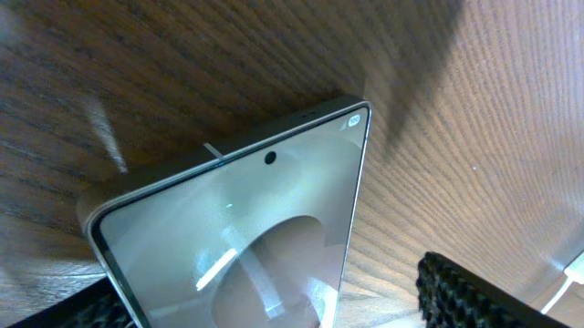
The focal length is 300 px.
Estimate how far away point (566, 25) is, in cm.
13.0
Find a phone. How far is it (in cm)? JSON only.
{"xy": [217, 228], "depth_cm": 8.0}
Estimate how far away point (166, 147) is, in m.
0.077
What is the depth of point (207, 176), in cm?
7.1
